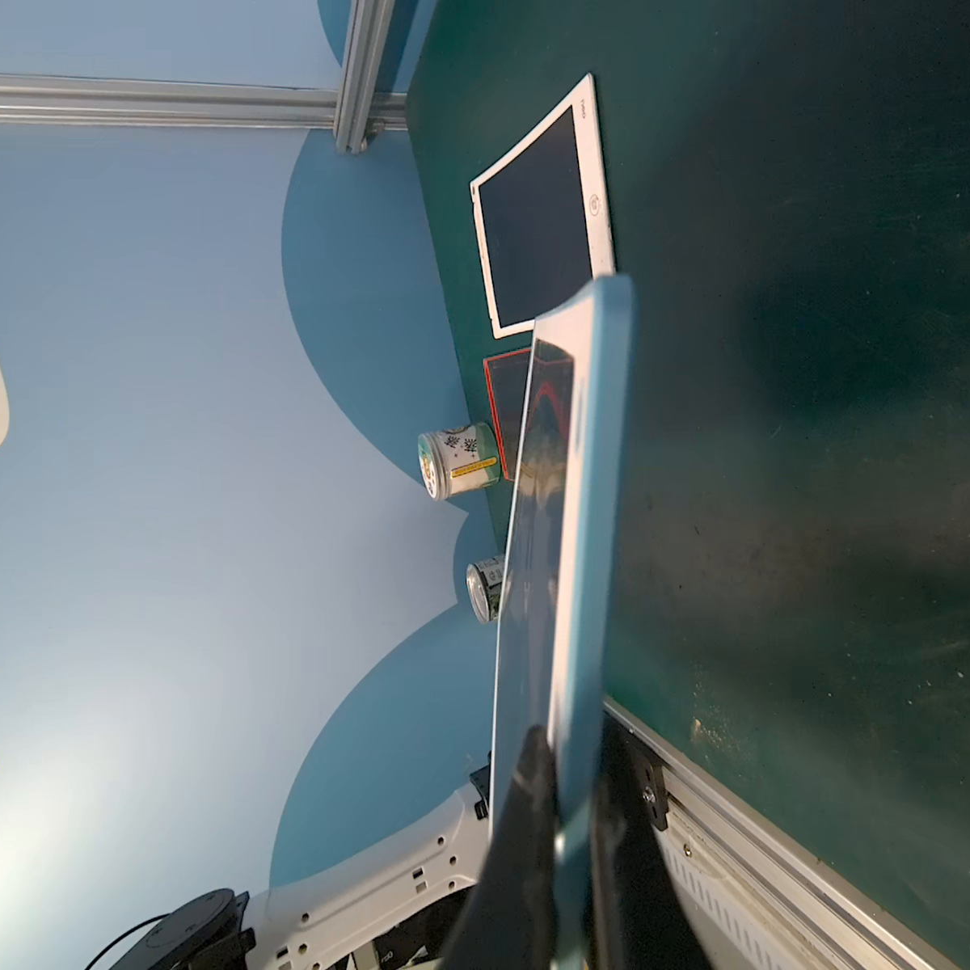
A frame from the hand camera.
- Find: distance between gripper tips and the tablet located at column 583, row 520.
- Approx. 47 millimetres.
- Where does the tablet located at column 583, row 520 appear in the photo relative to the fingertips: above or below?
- Above.
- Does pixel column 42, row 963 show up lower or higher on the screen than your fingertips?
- Lower.
